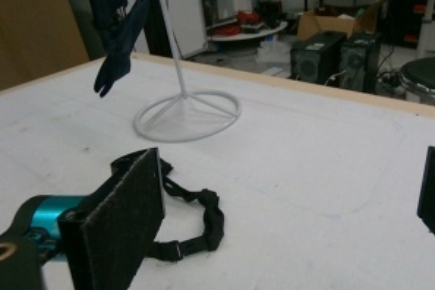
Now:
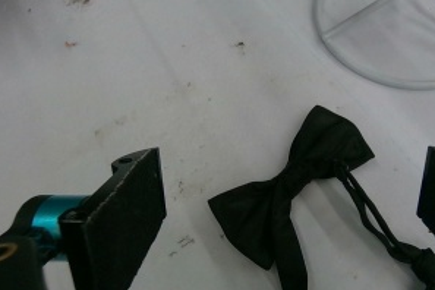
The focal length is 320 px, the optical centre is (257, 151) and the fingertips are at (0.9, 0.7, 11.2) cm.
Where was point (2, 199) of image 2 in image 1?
out of view
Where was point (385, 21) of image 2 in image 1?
[177, 119]
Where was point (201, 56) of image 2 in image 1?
[58, 160]
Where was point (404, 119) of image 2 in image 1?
[195, 152]
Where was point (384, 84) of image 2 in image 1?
[180, 141]
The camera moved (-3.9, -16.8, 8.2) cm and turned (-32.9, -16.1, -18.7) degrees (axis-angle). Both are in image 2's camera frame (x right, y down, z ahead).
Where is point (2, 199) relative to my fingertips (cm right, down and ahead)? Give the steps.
Match in image 1: out of view, so can't triangulate
Depth by eye ≈ 20.0 cm
Right of the camera ≈ -16.2 cm
Down from the camera ≈ 3.1 cm
Offset = (right, down, depth) − fingertips = (-16.2, 3.1, 20.0) − (0.9, 0.7, 11.2) = (-17.1, 2.4, 8.8) cm
Would the fingertips close on that exact spot? no
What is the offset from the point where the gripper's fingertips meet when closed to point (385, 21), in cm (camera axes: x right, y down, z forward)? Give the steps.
Match in image 1: (177, 119)
Lens distortion: small
Corrected for the turn = (177, 119) rotated by (32.9, 16.1, 18.7) degrees = (314, -115)
Disparity in y = -115 − 21 = -136 px
Pixels from centre = -115 − 151 = -266 px
Depth = (focal length × move down − pixels from centre × move ahead) / disparity = (320 × (-16.8) − (-266) × 8.2) / (-136) = (-5376 − (-2181.2)) / (-136) = -3194.8 / (-136) = 23.5 cm
Right of the camera ≈ 9.5 cm
Down from the camera ≈ -9.7 cm
Offset = (right, down, depth) − fingertips = (9.5, -9.7, 23.5) − (0.9, 0.7, 11.2) = (8.6, -10.4, 12.3) cm
Would the fingertips close on that exact spot? no
